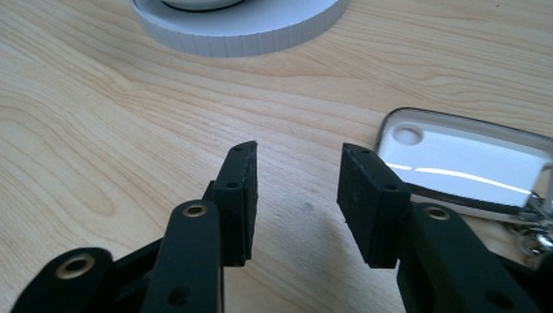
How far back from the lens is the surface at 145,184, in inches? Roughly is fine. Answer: 5
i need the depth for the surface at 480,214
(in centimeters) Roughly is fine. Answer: 11
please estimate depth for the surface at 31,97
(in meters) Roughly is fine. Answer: 0.17
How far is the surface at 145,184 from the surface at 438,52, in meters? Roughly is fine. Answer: 0.19
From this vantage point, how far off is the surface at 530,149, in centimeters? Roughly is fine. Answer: 11
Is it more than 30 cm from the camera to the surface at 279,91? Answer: No.
